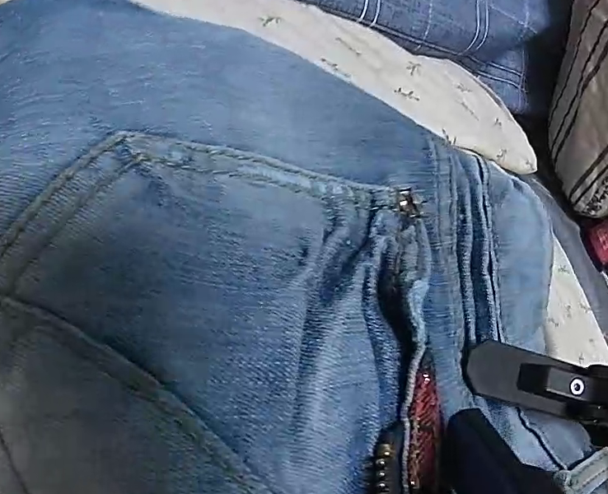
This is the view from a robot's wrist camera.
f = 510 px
depth of point 496,459
Roughly is fine.
90mm.
depth of point 588,6
Roughly is fine.
463mm.
depth of point 274,426
Roughly is fine.
87mm.
